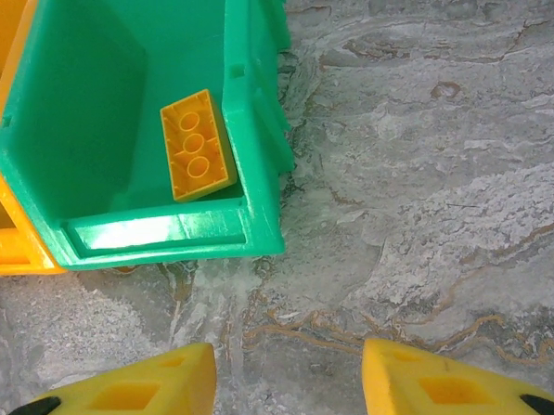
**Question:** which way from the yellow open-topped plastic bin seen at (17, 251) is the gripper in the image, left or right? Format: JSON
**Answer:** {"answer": "right"}

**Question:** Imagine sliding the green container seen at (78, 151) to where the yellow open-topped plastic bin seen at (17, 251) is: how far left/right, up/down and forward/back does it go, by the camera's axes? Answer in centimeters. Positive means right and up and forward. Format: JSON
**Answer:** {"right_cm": -2.7, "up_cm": -5.4, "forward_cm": -1.0}

